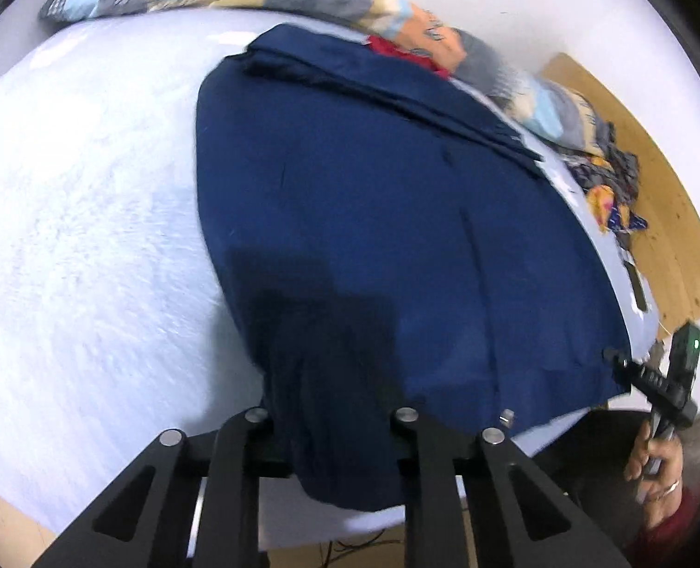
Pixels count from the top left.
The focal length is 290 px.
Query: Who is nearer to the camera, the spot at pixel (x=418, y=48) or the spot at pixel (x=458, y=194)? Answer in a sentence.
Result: That's the spot at pixel (x=458, y=194).
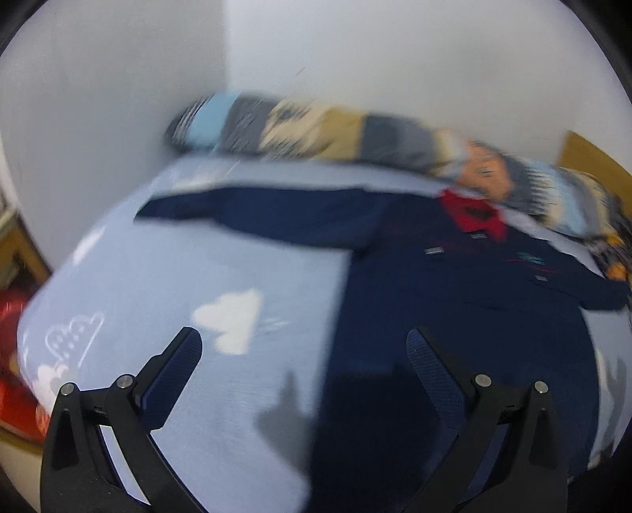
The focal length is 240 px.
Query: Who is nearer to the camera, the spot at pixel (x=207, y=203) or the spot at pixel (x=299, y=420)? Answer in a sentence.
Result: That's the spot at pixel (x=299, y=420).
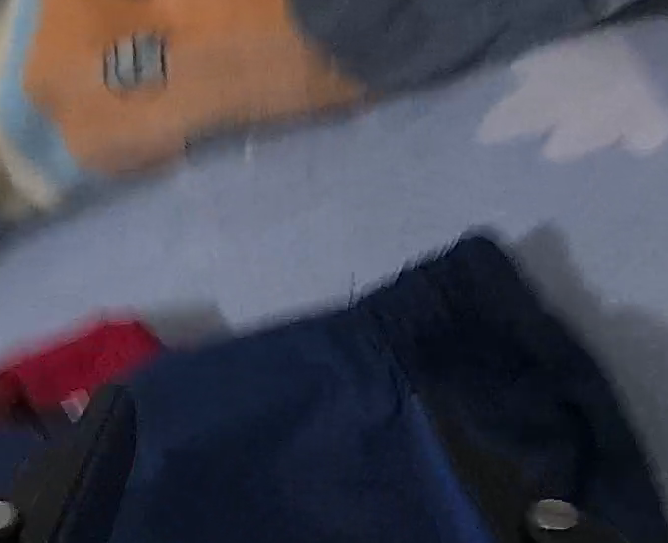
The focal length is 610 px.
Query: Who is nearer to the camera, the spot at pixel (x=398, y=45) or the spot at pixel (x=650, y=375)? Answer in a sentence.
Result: That's the spot at pixel (x=650, y=375).
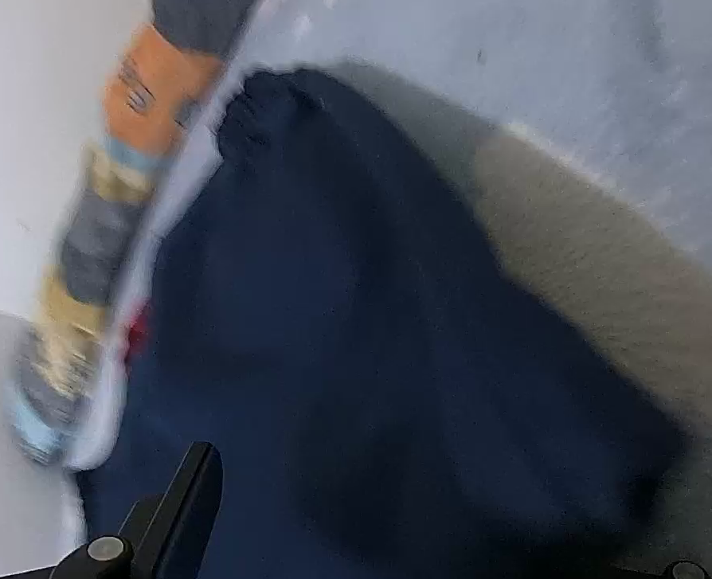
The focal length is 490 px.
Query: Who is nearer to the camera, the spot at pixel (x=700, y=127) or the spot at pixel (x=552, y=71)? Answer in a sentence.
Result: That's the spot at pixel (x=700, y=127).
